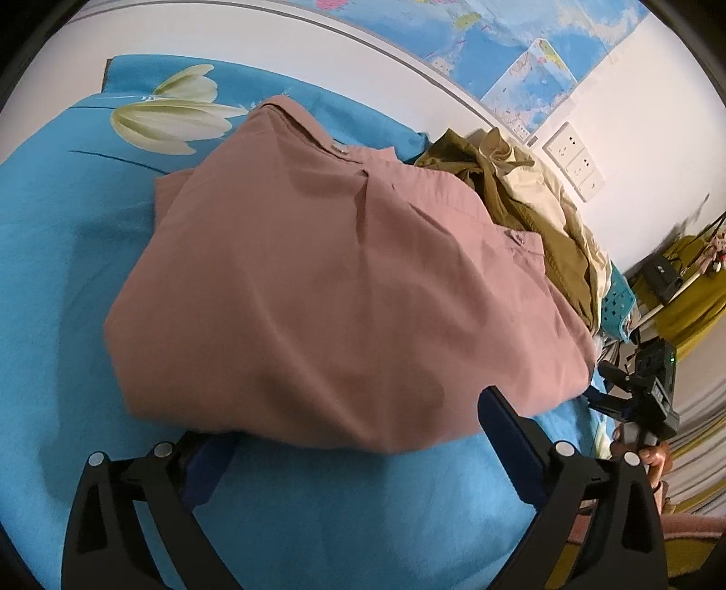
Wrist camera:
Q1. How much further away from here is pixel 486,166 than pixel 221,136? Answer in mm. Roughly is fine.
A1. Looks like 119 mm.

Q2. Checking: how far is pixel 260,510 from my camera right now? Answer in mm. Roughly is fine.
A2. It's 89 mm away.

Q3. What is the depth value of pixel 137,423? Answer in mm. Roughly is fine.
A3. I'd say 80 mm.

